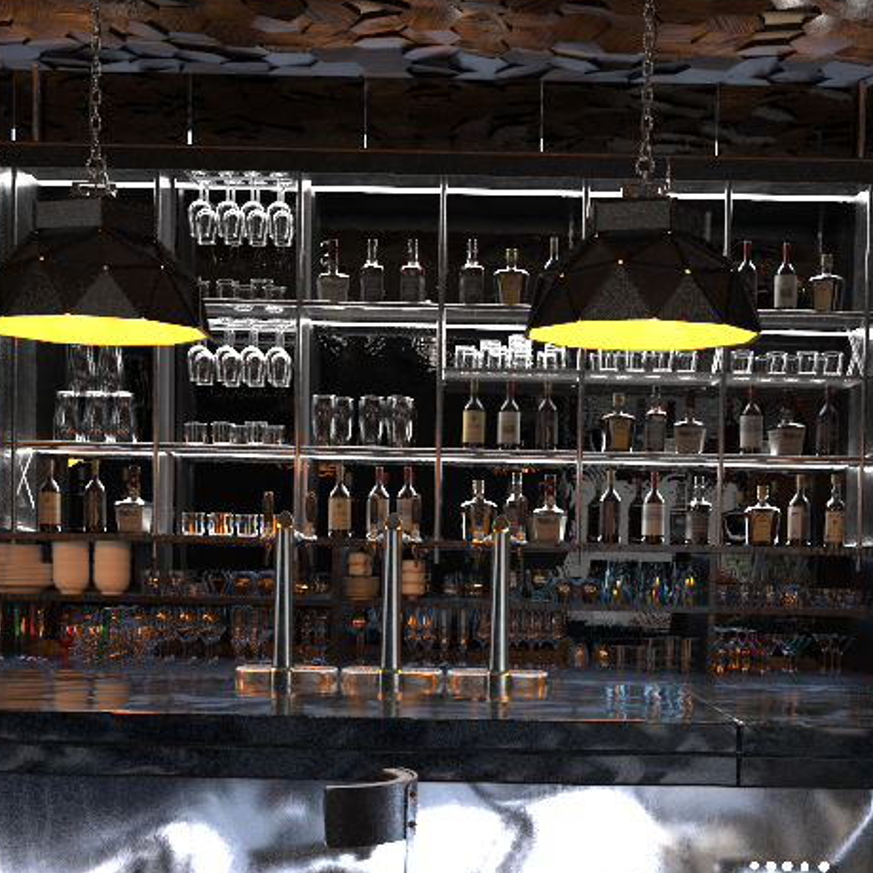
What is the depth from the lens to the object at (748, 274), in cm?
682.8
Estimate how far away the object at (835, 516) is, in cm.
689.0
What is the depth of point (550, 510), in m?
6.810
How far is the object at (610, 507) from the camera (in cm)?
686.0
